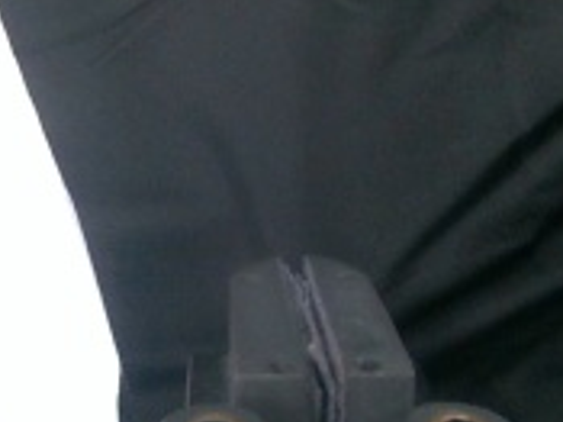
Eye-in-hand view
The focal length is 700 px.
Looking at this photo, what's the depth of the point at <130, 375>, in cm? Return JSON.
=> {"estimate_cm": 10.1}
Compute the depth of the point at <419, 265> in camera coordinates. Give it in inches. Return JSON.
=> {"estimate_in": 4.1}
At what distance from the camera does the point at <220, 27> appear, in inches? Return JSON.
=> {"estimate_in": 5.9}
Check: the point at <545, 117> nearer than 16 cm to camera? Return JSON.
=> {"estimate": true}
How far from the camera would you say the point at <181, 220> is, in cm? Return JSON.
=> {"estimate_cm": 12.0}
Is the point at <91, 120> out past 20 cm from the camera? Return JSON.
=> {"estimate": false}
